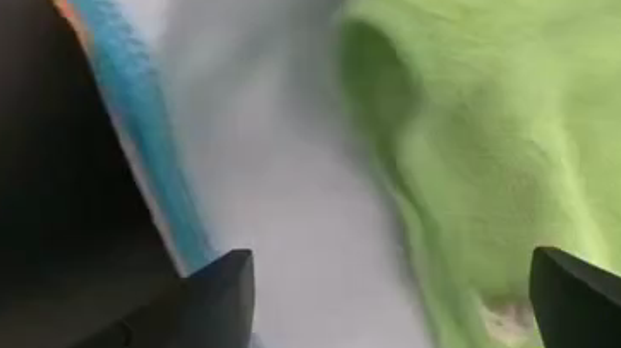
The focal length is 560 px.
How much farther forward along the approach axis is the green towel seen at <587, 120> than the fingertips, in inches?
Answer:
3.9 inches ahead.
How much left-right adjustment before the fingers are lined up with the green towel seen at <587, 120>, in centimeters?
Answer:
Looks like 7.7 centimeters to the right.
